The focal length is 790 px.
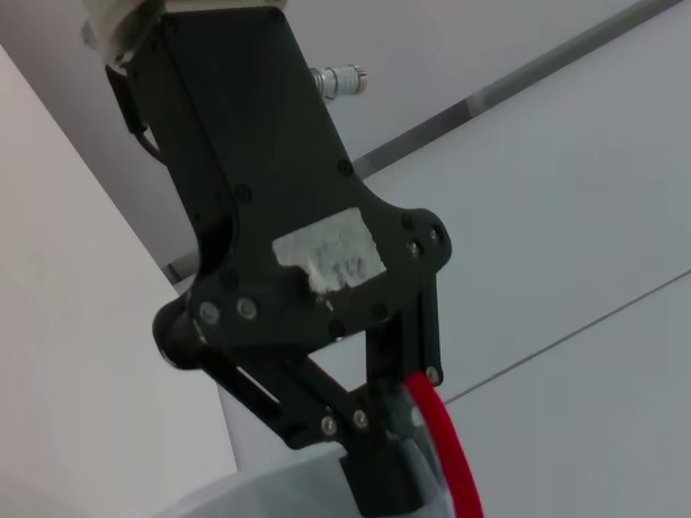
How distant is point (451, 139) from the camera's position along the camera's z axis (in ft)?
2.65

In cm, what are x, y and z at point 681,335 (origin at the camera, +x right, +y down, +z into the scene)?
(21.9, 5.0, 52.6)

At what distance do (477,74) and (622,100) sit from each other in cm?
14.5

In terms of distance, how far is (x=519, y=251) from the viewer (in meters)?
0.65

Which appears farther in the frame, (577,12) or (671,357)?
(577,12)

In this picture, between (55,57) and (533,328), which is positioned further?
(55,57)

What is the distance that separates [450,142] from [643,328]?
32.5 centimetres

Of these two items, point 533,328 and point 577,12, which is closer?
point 533,328

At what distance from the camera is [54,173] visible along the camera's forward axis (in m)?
0.67

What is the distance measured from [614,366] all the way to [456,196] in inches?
10.07

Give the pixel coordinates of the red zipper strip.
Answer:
(458,481)

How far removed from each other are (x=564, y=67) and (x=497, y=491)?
0.48 metres

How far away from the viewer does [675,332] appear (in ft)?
1.74

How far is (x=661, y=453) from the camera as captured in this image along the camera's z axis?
0.47m

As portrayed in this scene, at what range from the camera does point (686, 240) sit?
58.3cm

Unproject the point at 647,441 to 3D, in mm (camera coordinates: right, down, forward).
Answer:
(181, 109, 481)

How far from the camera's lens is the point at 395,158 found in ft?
2.70

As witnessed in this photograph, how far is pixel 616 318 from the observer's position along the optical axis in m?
0.56
